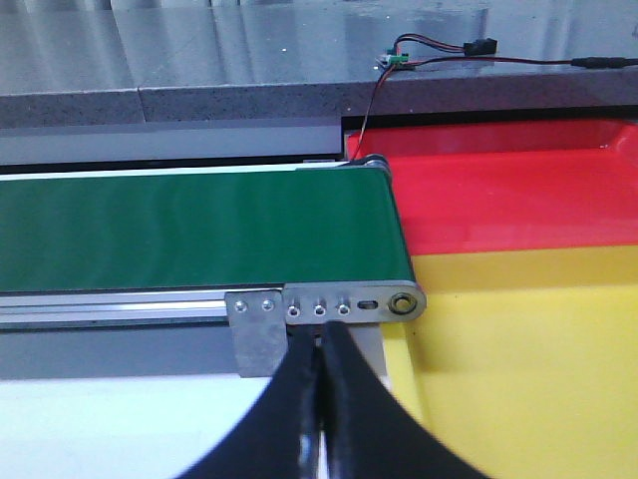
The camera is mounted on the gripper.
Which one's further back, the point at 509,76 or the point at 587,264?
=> the point at 509,76
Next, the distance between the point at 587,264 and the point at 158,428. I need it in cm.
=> The distance is about 31.5 centimetres.
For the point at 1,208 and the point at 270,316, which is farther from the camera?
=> The point at 1,208 is deeper.
